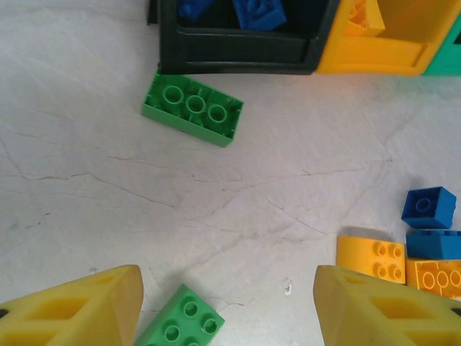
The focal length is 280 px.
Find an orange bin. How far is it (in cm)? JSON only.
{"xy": [394, 28], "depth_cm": 27.1}
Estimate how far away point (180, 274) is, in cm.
18.8
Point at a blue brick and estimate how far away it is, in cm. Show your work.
Pixel: (425, 244)
Edge pixels: (433, 230), (433, 259)
Apparent size = 259 - 230 = 29 px
Physical size ≈ 2.4 cm
Depth = focal length · physical size / apparent size = 280 · 2.4 / 29 = 23.2 cm
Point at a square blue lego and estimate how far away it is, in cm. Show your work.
Pixel: (429, 207)
Edge pixels: (428, 227), (429, 188)
Apparent size = √((429 - 428)² + (227 - 188)²) = 39 px
Physical size ≈ 3.5 cm
Depth = focal length · physical size / apparent size = 280 · 3.5 / 39 = 25.1 cm
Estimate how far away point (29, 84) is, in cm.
17.9
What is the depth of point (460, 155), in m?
0.30
